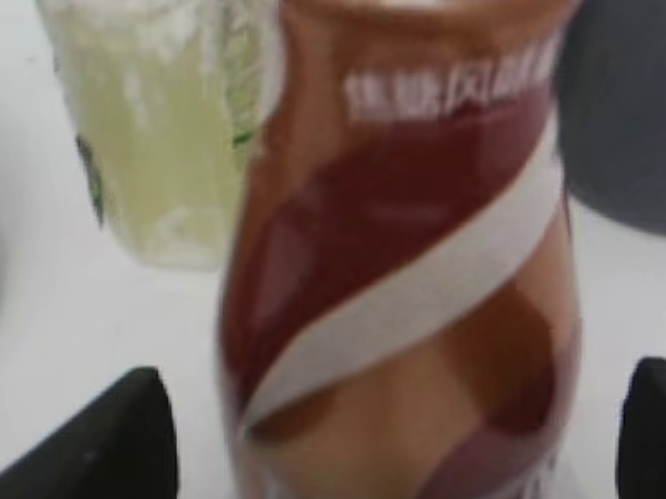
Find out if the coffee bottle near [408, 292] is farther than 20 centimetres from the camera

No.

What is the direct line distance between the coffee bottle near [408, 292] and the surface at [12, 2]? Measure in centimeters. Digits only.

30.4

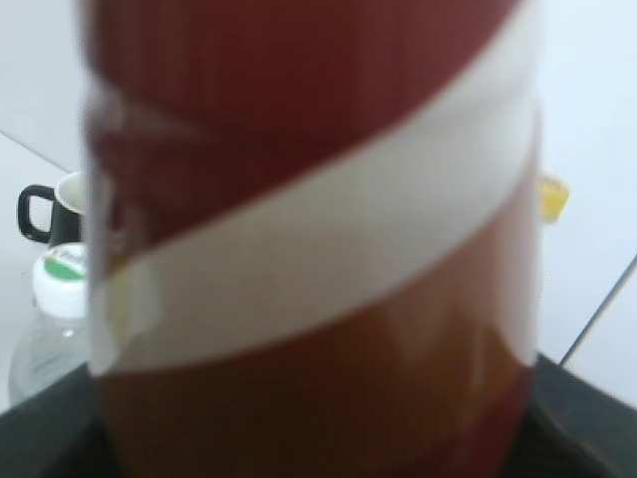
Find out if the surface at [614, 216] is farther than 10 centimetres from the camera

Yes.

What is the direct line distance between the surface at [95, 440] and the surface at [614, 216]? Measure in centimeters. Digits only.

33.1

